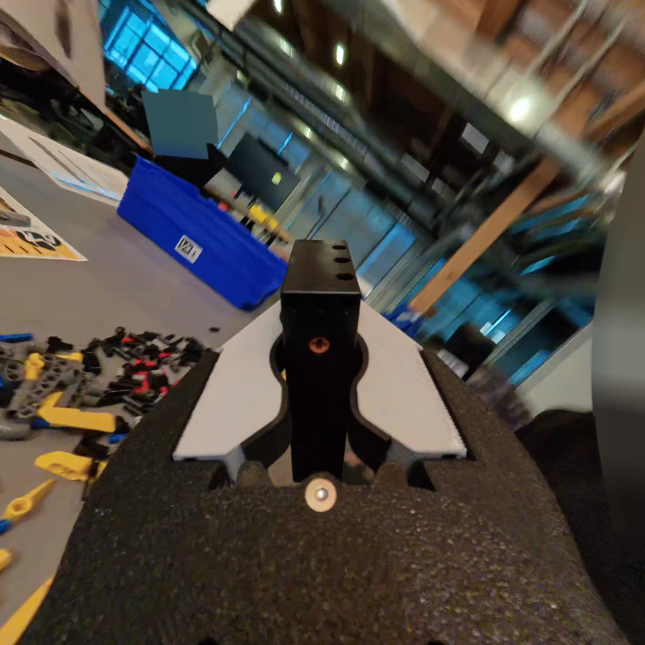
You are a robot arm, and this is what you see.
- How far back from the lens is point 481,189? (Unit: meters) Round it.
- 3.35 meters
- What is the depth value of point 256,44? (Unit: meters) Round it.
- 4.55 meters
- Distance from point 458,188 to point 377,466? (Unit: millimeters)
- 4953 millimeters
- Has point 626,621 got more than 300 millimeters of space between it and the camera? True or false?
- False
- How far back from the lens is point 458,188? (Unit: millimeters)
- 4089 millimeters
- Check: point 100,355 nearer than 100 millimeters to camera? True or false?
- False
